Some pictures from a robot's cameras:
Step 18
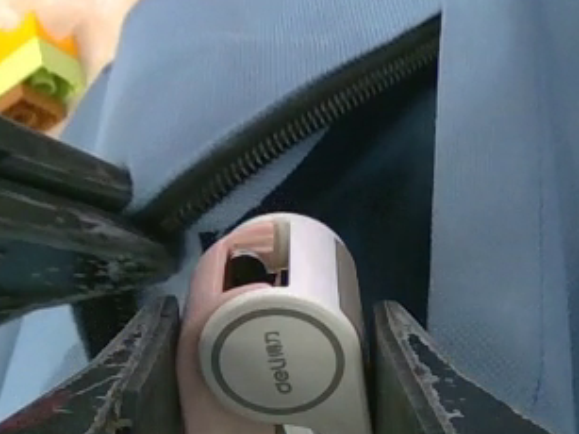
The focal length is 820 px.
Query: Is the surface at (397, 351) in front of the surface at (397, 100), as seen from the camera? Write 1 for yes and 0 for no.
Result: 1
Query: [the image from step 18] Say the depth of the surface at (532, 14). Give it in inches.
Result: Approximately 6.6 in.
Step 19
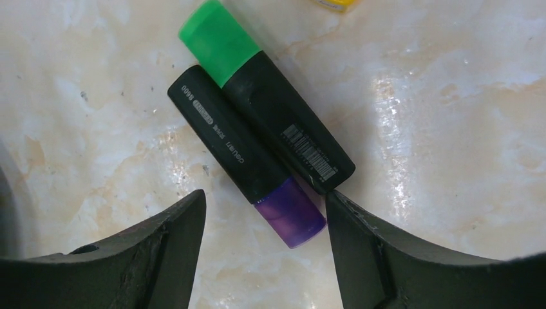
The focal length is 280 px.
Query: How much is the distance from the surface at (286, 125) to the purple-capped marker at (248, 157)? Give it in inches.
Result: Straight line: 1.0 in.
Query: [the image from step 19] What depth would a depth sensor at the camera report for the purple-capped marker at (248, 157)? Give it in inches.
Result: Around 5.4 in.
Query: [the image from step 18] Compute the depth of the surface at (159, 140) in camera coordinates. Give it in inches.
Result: The surface at (159, 140) sits about 7.0 in away.
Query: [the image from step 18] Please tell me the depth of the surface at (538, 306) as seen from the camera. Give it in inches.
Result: Close to 6.2 in.
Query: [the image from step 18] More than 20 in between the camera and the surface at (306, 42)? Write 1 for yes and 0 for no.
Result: 0
